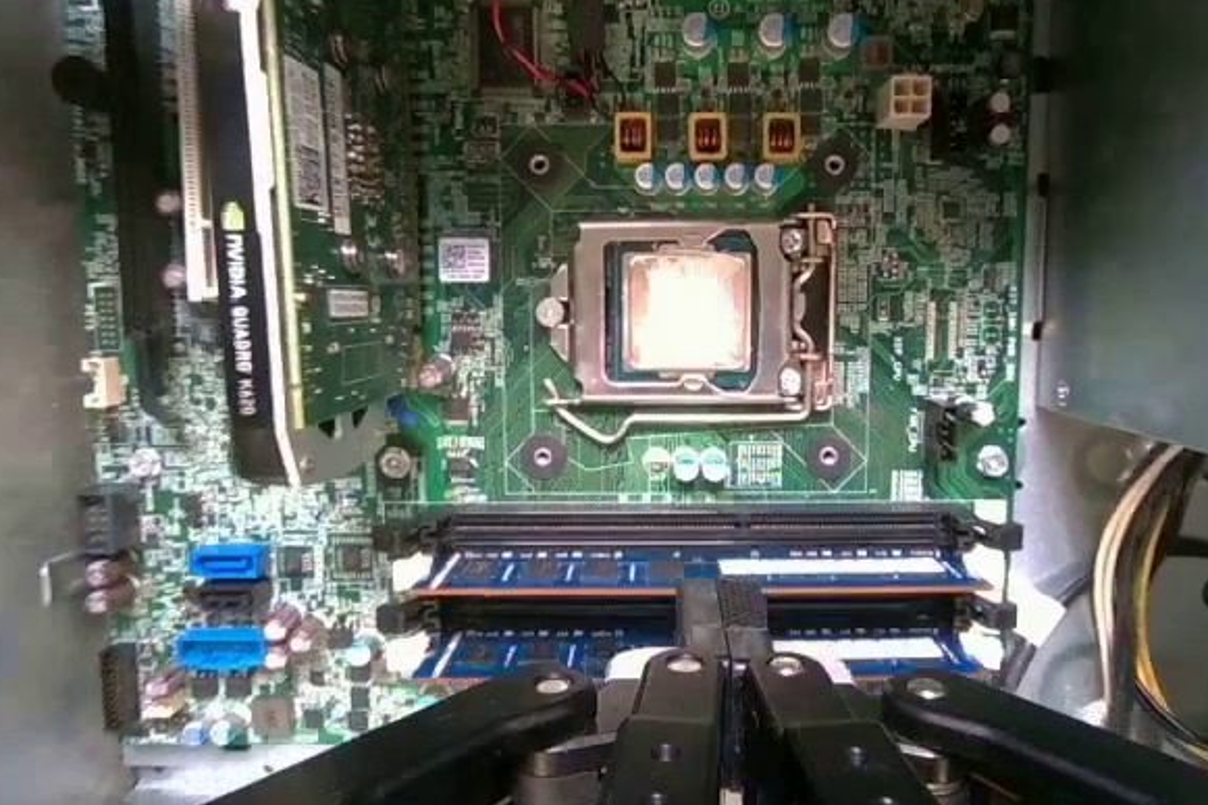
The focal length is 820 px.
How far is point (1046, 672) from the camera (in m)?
0.234
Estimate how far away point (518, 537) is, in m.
0.214
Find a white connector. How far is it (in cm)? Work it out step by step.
Location: (907, 92)
Edges: (905, 75), (905, 130)
Apparent size = 130 - 75 = 55 px
Physical size ≈ 1.3 cm
Depth = focal length * physical size / apparent size = 820 * 1.3 / 55 = 19.4 cm
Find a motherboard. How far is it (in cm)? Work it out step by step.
Location: (510, 196)
Edges: (86, 313), (1017, 313)
Apparent size = 1017 - 86 = 931 px
Physical size ≈ 24.3 cm
Depth = focal length * physical size / apparent size = 820 * 24.3 / 931 = 21.4 cm
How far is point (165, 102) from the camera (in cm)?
19.9
